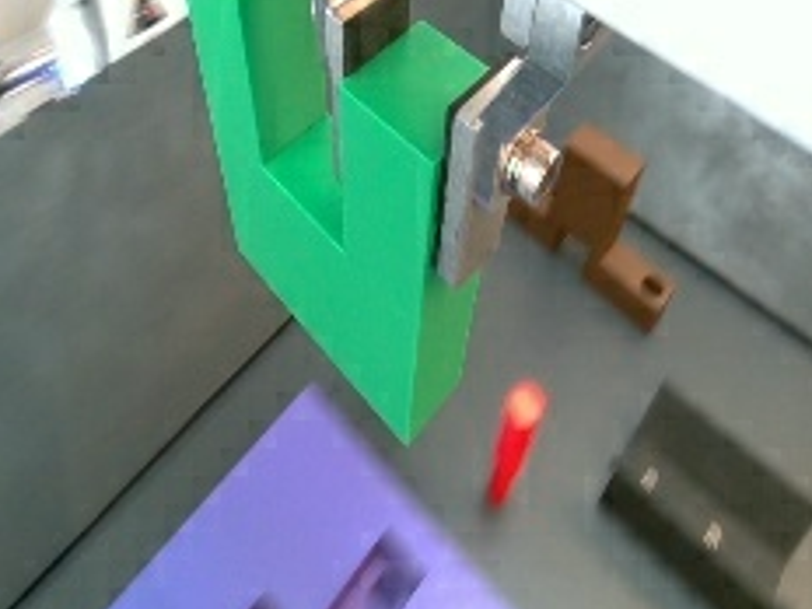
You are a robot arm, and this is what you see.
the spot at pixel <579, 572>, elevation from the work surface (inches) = 0.0
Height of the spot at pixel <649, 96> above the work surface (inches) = 3.1
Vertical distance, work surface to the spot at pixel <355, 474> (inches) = 2.1
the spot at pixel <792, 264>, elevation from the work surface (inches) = 1.3
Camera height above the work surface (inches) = 15.8
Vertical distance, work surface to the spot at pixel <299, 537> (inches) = 2.1
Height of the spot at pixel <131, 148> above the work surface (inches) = 5.0
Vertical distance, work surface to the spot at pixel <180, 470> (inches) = 0.0
